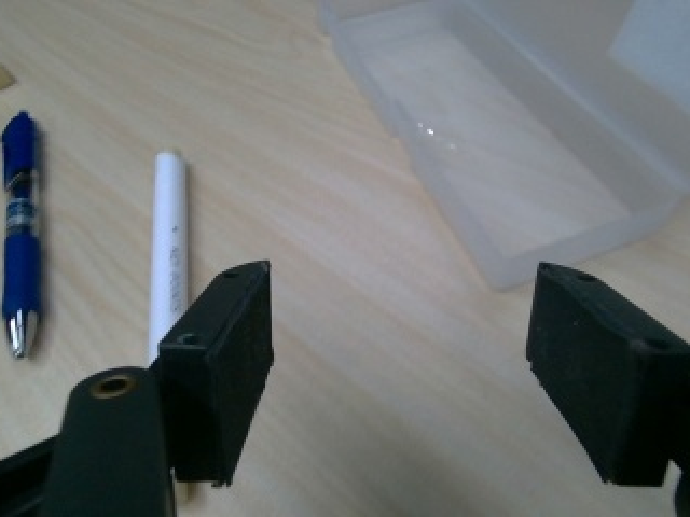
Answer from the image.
Q1. What's the front-to-back distance from the point at (205, 451) to the blue pen located at (22, 231), relative to the camera? Report lengths in mm. A rough figure will do. Say it as you would aloud.
A1. one hundred nineteen millimetres

Q2. Check whether the point at (339, 102) lies at a greater depth than the white pen located at (169, 244).
A2. yes

Q3. How far is the blue pen located at (22, 231) located from the white pen located at (169, 244)? Report lengths in mm. A rough figure will do. Say it as you would aloud.
A3. sixty-four millimetres

Q4. Estimate depth: the point at (106, 304). Report lengths in mm. A rough figure will do. Say it as you would aloud.
A4. one hundred seventy-seven millimetres

Q5. What depth does the camera see the point at (583, 78) at? Report lengths in mm. A rough figure will do. Say it as you would aloud.
A5. two hundred twenty-eight millimetres

Q6. From where this photo was taken, how far away is the point at (214, 156)? Report lengths in mm. A rough figure will do. Say it as you would aloud.
A6. two hundred twenty-two millimetres

